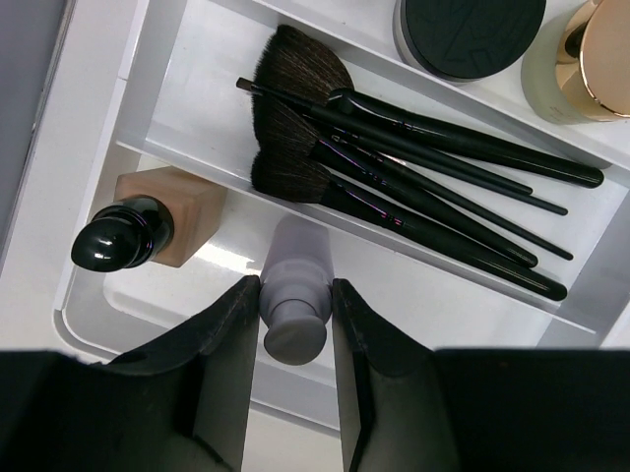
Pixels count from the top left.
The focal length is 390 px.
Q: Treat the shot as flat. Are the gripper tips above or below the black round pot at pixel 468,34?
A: below
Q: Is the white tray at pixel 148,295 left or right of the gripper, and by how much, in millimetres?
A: left 91
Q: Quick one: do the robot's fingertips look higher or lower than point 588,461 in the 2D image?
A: higher
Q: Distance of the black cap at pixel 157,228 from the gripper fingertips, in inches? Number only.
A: 2.2
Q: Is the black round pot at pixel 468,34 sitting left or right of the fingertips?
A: right
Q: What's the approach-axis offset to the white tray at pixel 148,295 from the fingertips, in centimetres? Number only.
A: 3.7
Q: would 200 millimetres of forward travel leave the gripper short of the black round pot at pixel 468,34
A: no
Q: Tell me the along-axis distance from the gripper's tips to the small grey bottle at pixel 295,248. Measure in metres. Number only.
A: 0.014
